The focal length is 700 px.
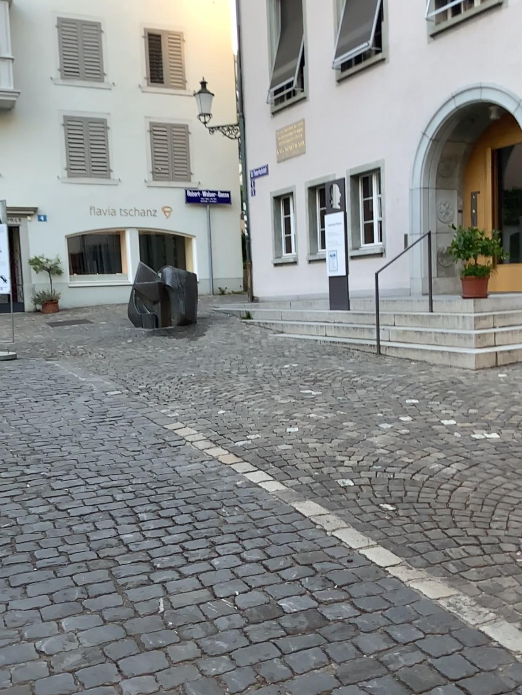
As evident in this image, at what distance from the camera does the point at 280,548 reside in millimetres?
3319

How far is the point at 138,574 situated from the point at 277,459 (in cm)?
176

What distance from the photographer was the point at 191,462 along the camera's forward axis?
15.5 feet

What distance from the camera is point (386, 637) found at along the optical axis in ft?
8.32

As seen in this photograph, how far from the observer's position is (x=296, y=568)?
311 cm

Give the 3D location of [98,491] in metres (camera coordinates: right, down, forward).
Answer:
(-0.95, 0.85, 4.13)

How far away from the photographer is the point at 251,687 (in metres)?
2.24

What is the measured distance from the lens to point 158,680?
7.49ft

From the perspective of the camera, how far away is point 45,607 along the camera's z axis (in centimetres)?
274

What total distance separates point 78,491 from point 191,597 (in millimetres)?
1524

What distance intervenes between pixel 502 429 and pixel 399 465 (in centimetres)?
96

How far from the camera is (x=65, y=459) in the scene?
4.81 metres

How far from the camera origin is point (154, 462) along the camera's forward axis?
4731 millimetres

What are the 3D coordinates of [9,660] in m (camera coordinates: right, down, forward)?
(-0.85, 1.06, 2.40)

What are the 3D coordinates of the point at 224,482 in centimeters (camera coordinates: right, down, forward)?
(-23, 84, 436)
